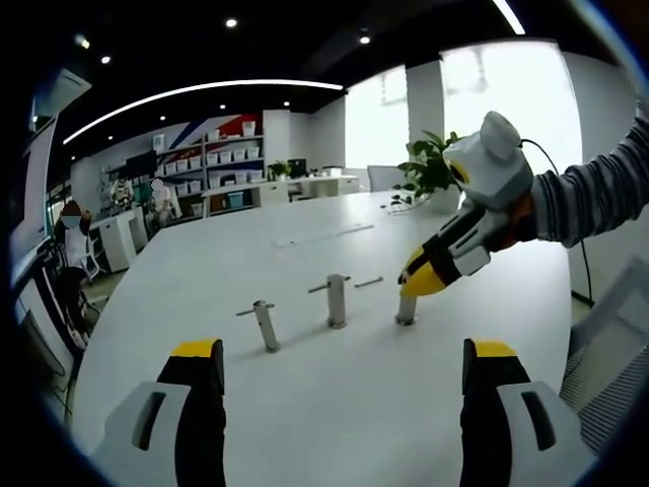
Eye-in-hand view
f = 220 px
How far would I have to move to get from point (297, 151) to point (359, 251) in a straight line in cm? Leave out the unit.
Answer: 571.6
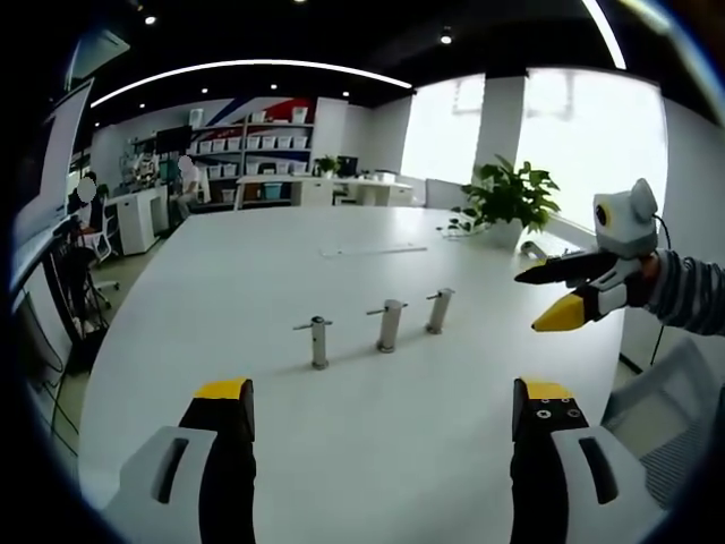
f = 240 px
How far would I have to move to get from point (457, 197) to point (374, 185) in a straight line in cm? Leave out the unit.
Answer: 187.1
